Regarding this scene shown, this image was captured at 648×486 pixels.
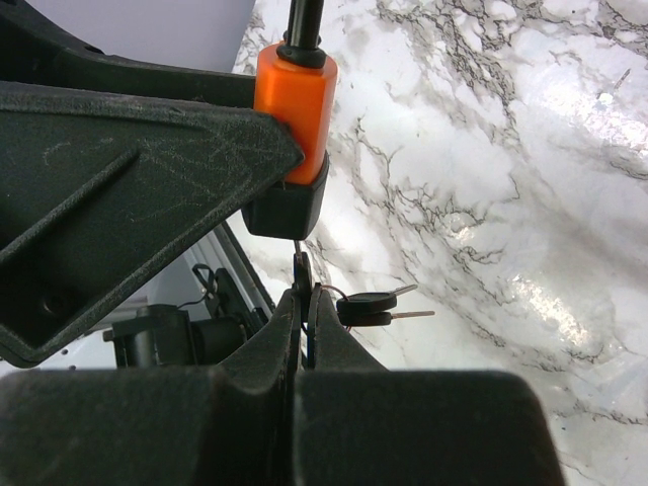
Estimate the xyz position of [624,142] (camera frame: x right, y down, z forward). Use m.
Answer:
(0.158, -0.054, 0.208)

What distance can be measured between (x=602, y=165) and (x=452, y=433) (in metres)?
0.240

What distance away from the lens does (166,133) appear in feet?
0.279

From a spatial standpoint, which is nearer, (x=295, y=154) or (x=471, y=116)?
(x=295, y=154)

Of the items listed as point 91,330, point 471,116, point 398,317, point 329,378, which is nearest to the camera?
point 329,378

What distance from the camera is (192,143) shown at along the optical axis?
8.6cm

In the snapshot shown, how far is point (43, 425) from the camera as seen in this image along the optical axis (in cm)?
3.1

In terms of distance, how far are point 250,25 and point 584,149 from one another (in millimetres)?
413

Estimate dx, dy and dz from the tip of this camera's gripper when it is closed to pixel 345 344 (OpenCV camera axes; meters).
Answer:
(0.010, 0.003, -0.059)

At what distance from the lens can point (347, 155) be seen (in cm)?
36.1

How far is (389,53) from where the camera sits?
32.4 cm

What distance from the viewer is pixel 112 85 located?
129 millimetres

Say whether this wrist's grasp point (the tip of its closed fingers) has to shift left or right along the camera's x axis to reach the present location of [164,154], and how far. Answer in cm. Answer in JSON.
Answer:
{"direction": "left", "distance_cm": 3.0}

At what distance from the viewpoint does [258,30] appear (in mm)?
468

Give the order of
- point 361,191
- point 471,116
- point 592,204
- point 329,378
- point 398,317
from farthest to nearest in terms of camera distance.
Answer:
1. point 361,191
2. point 398,317
3. point 471,116
4. point 592,204
5. point 329,378

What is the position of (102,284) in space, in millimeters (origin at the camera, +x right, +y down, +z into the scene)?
(-56, 10, 98)

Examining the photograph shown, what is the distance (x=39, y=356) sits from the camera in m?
0.094

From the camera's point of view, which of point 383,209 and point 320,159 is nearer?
point 320,159

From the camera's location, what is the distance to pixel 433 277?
296 mm

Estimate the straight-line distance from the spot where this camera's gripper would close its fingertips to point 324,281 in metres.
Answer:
0.238

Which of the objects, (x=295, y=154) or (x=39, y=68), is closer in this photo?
(x=295, y=154)

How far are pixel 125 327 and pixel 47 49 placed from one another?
31.3cm

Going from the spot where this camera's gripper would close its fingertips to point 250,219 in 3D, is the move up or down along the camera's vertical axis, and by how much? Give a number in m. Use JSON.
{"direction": "up", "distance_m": 0.026}

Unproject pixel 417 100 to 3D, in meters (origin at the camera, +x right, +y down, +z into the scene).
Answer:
(0.070, -0.111, 0.304)

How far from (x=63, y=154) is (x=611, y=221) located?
24.7cm

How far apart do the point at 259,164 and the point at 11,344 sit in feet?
0.236

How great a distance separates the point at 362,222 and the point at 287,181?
25.4cm
